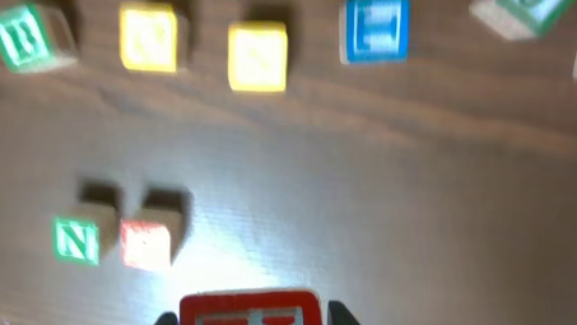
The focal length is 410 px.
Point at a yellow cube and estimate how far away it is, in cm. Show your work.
Position in the image: (257, 38)
Edge pixels: (229, 56), (287, 56)
Apparent span = 287 - 229 = 58 px
Real span: about 3.0 cm
Depth = focal length * real span / apparent span = 410 * 3.0 / 58 = 21.2 cm
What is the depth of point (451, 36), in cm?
23.0
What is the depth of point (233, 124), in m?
0.259
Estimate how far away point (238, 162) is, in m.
0.265
